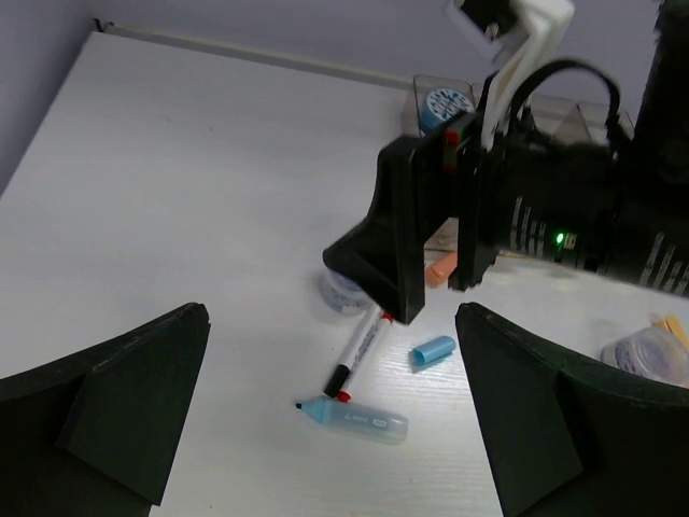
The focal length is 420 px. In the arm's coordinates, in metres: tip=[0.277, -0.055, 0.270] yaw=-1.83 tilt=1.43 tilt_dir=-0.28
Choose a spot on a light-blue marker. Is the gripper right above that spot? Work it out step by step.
Light-blue marker: pixel (383, 425)
Going straight down, the gripper lands at: (288, 432)
Error right in the image ~ 0.083 m
Error up in the image ~ 0.006 m
Image right, in the arm's axes = (cos(yaw), sin(yaw)) = (cos(-1.83), sin(-1.83)) = (-0.256, -0.967)
Image up, in the arm's axes = (-sin(yaw), cos(yaw)) = (0.967, -0.256)
Move = error right * image right + error up * image up = 0.083 * (-0.256, -0.967) + 0.006 * (0.967, -0.256) = (-0.015, -0.082) m
Target = tip + move = (0.277, -0.055) + (-0.015, -0.082) = (0.262, -0.137) m
Length of the move = sqrt((-0.015)**2 + (-0.082)**2) = 0.083 m
Lined up (within 0.02 m)? 0.083 >= 0.02, so no
